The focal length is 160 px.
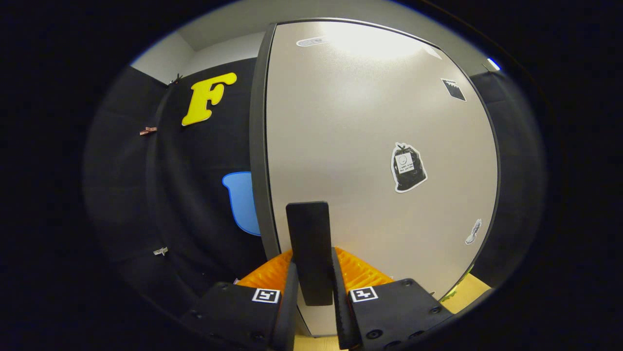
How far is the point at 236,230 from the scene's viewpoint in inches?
24.44

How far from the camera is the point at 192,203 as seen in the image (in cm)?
59.0

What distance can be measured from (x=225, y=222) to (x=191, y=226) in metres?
0.219

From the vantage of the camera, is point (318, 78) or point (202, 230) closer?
point (318, 78)

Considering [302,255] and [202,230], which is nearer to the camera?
[302,255]

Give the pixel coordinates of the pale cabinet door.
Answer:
[370, 146]

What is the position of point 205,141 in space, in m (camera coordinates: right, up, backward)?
(-0.503, 0.213, -0.582)

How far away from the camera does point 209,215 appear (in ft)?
1.999

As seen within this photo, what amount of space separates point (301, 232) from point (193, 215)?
76.8 centimetres

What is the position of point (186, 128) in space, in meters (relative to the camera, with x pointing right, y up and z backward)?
(-0.638, 0.301, -0.547)

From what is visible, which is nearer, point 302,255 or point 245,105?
point 302,255

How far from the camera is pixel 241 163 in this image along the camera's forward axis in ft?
2.049

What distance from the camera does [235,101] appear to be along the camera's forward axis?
58.0 centimetres

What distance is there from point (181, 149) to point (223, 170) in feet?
0.938

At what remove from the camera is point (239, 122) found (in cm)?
60.2

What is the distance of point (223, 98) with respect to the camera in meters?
0.566

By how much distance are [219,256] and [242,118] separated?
74.0 cm

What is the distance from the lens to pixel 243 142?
0.617m
